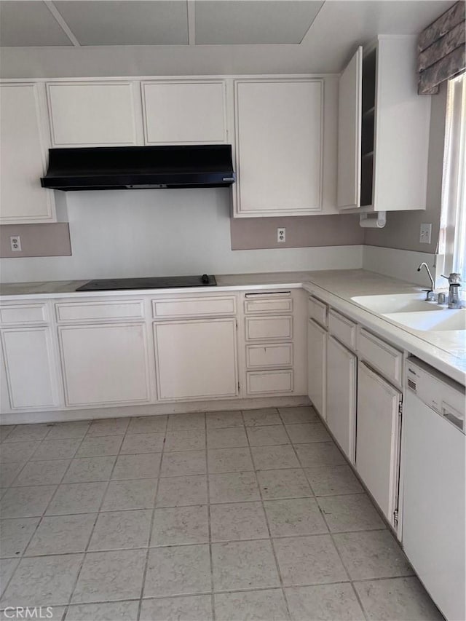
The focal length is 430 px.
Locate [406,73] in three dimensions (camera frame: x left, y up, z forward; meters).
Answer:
(-0.92, 1.25, 2.30)

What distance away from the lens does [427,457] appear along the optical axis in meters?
1.39

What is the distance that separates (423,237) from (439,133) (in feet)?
1.78

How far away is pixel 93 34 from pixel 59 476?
229 cm

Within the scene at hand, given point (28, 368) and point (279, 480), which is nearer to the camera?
point (279, 480)

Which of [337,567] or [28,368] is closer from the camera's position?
[337,567]

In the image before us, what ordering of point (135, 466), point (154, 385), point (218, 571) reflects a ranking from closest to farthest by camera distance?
point (218, 571) < point (135, 466) < point (154, 385)

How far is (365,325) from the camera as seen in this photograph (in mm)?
1818

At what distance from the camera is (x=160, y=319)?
9.30 feet

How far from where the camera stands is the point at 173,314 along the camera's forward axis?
2.83 metres

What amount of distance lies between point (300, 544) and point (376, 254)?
2023 millimetres

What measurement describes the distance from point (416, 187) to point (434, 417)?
1.51m

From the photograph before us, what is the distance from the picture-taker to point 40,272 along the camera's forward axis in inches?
126

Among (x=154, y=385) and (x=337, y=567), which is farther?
(x=154, y=385)

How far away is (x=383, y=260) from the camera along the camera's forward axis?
2.99m

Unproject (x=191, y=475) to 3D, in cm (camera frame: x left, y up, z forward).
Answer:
(22, -87, 230)

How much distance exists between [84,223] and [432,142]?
7.69ft

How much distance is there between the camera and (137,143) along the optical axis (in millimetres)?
2832

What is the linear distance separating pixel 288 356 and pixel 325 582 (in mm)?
1532

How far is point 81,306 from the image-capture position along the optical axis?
2.77 m

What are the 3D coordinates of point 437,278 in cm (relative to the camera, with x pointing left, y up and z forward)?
(-108, 17, 230)

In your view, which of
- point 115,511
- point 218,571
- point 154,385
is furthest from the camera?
point 154,385

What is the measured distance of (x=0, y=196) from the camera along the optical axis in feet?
9.41
